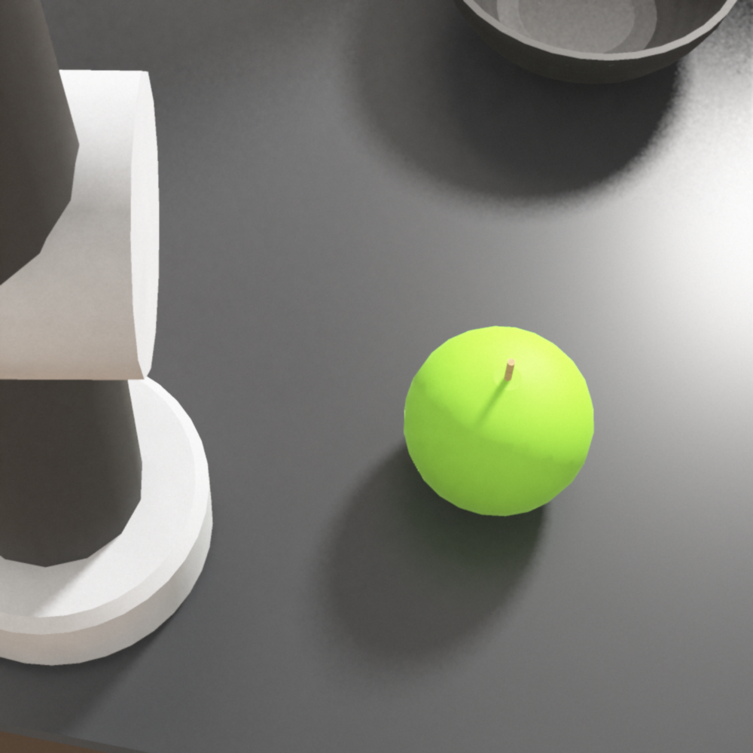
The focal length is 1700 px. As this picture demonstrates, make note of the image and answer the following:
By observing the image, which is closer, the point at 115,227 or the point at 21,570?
the point at 115,227

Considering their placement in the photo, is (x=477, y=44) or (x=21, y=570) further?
(x=477, y=44)

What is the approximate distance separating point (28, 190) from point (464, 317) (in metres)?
0.28

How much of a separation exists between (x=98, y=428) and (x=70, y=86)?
111mm

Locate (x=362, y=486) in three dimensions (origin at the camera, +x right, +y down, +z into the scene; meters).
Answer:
(-0.005, 0.037, 0.579)

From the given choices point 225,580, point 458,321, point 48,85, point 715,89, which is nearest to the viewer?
point 48,85

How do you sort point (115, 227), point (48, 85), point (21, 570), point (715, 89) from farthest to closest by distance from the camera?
1. point (715, 89)
2. point (21, 570)
3. point (115, 227)
4. point (48, 85)

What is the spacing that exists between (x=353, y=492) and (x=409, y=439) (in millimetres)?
37

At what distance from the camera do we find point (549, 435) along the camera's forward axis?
0.53 m

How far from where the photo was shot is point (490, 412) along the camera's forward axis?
531 mm

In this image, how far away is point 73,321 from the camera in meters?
0.39

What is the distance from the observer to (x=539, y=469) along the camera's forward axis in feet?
1.76

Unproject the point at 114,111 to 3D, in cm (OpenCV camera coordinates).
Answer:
(-5.9, -6.0, 38.4)

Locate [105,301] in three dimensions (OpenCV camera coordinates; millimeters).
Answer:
(-61, -17, 382)

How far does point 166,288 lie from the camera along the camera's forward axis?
0.61 meters

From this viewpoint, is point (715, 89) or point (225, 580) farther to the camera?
point (715, 89)

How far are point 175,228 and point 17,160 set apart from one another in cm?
29.0

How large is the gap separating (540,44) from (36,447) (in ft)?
0.86

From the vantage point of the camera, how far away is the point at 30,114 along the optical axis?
1.086 feet

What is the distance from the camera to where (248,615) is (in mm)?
554

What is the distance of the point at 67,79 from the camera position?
0.39m

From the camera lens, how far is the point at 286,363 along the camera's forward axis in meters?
0.60
